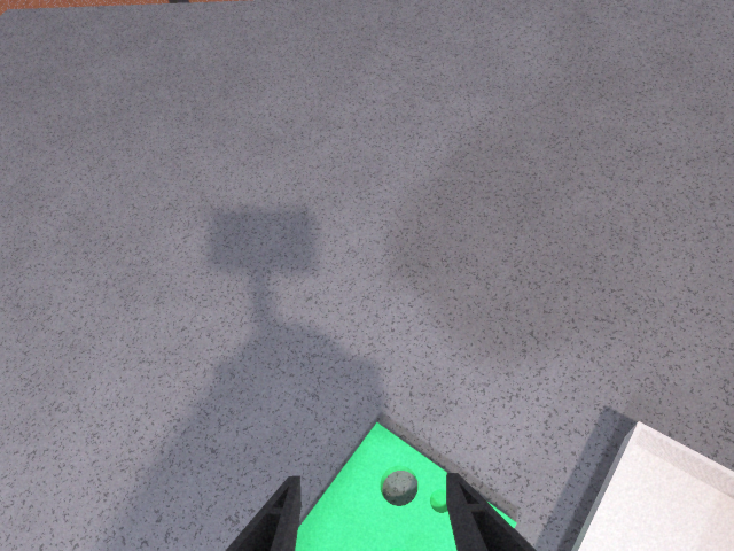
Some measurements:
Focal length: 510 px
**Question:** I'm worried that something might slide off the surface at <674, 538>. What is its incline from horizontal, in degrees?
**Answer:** 0

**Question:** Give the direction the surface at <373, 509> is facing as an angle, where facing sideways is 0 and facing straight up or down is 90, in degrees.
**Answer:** 90

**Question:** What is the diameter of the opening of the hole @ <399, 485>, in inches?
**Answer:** 0.9

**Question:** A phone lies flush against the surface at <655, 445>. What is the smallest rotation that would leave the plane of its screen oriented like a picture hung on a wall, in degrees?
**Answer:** 0

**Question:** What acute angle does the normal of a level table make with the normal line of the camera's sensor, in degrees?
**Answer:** 35

